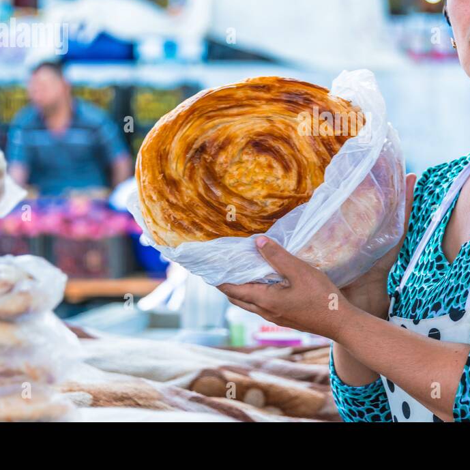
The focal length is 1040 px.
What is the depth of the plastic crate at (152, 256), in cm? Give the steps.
Edge pixels: (131, 236), (166, 274)
Physical size ≈ 25.3 cm
Size in pixels = sqrt((166 - 131)^2 + (274 - 236)^2) = 52 px
Depth = focal length * physical size / size in pixels = 1040 * 25.3 / 52 = 506.0 cm
